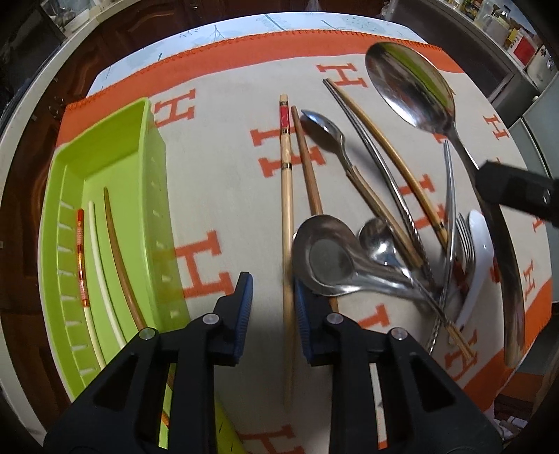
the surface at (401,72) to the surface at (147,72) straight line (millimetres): 283
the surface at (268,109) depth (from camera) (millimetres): 166
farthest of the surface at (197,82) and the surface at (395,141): surface at (197,82)
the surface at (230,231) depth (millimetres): 138
